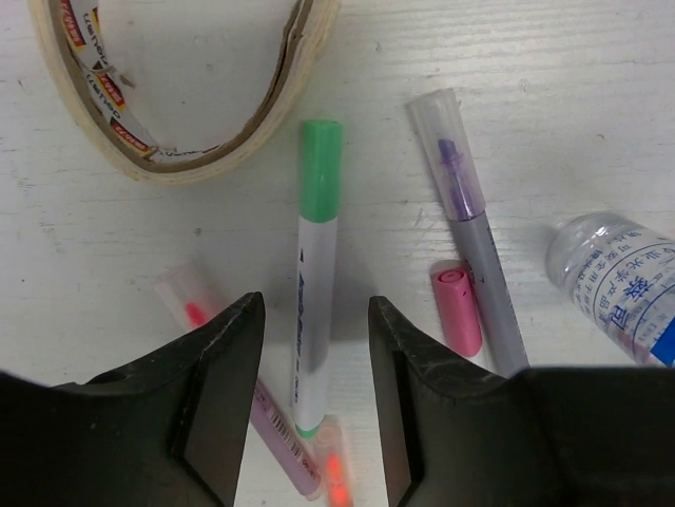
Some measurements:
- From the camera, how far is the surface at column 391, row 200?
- 13.9 cm
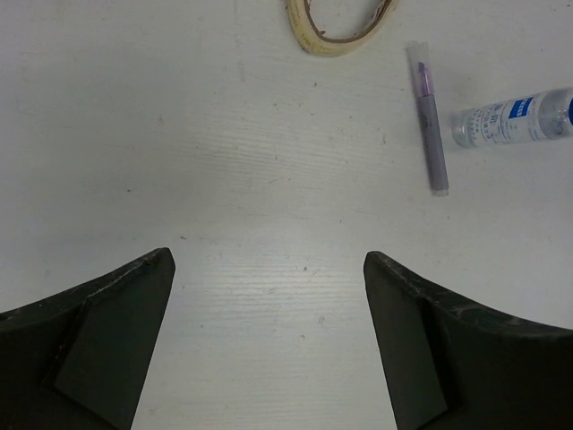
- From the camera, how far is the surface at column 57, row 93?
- 21.9 cm
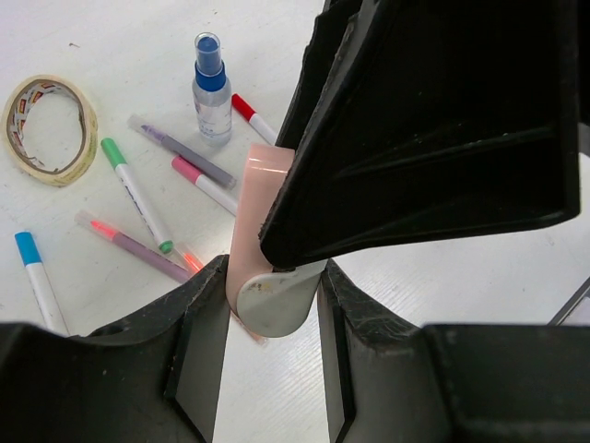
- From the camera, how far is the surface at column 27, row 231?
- 32.1 cm
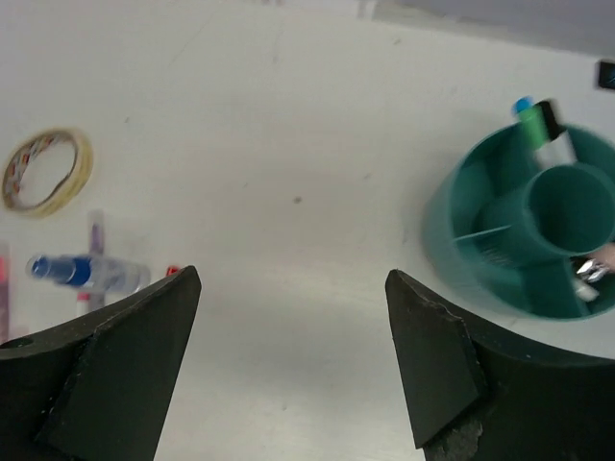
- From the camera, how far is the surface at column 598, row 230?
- 25.4 cm
